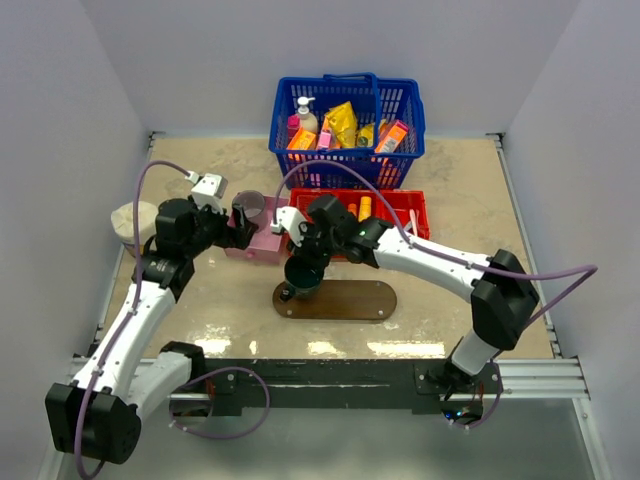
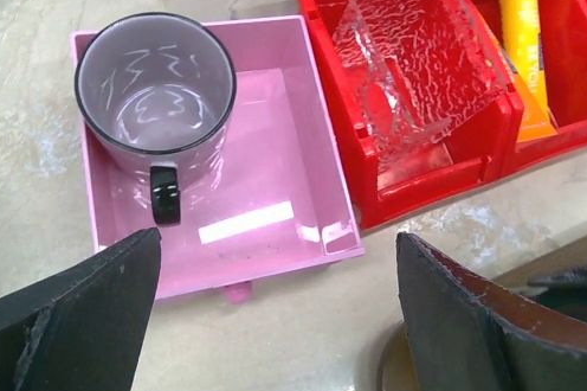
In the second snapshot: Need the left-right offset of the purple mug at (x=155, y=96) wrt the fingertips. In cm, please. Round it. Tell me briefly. 10 cm left, roughly.
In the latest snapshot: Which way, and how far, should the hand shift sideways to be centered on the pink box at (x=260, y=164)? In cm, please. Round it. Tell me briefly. 2 cm left, approximately.
